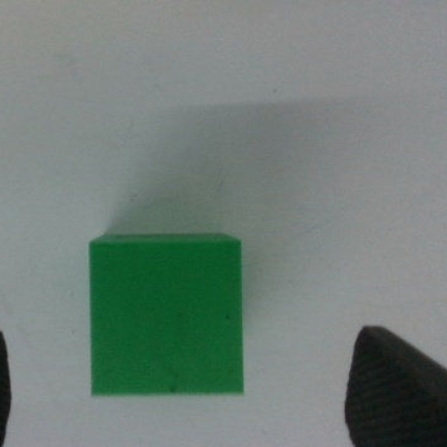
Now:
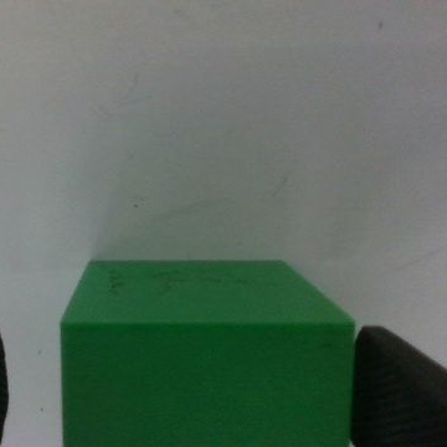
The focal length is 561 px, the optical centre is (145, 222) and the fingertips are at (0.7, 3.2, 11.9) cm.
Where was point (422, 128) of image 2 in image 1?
[305, 151]
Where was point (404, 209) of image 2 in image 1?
[297, 200]
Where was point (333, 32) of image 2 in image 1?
[247, 96]
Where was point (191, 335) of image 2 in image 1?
[158, 254]
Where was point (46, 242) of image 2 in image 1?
[77, 223]
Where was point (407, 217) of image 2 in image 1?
[299, 205]
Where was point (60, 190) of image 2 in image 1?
[85, 191]
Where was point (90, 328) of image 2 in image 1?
[104, 245]
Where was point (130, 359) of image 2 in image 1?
[126, 267]
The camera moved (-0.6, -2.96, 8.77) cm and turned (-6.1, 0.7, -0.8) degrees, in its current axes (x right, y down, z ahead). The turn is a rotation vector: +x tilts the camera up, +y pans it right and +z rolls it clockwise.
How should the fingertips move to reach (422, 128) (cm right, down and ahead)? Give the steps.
Same point in image 1: (305, 151)
Lens distortion: small
Corrected for the turn = (305, 151) rotated by (6.1, -0.7, 0.8) degrees = (302, 92)
Parallax in x = 302 - 422 = -120 px
Pixels from centre = 302 - 145 = 157 px
Depth = (focal length * move right - pixels from centre * move ahead) / parallax = (561 * (-0.6) - 157 * 8.77) / (-120) = (-336.6 - 1376.89) / (-120) = -1713.49 / (-120) = 14.3 cm
Right of the camera = (x - centre x) * depth / focal length = (422 - 145) * 14.3 / 561 = 7.1 cm
Down from the camera = (y - centre y) * depth / focal length = (128 - 222) * 14.3 / 561 = -2.4 cm
Offset = (right, down, depth) - fingertips = (7.1, -2.4, 14.3) - (0.7, 3.2, 11.9) = (6.4, -5.6, 2.4) cm
Between the fingers? no
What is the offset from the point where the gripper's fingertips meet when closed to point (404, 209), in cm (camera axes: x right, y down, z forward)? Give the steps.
Same point in image 1: (297, 200)
Lens distortion: small
Corrected for the turn = (297, 200) rotated by (6.1, -0.7, 0.8) degrees = (292, 142)
Parallax in x = 292 - 404 = -112 px
Pixels from centre = 292 - 145 = 147 px
Depth = (focal length * move right - pixels from centre * move ahead) / parallax = (561 * (-0.6) - 147 * 8.77) / (-112) = (-336.6 - 1289.19) / (-112) = -1625.79 / (-112) = 14.5 cm
Right of the camera = (x - centre x) * depth / focal length = (404 - 145) * 14.5 / 561 = 6.7 cm
Down from the camera = (y - centre y) * depth / focal length = (209 - 222) * 14.5 / 561 = -0.3 cm
Offset = (right, down, depth) - fingertips = (6.7, -0.3, 14.5) - (0.7, 3.2, 11.9) = (6.0, -3.5, 2.6) cm
Between the fingers? no
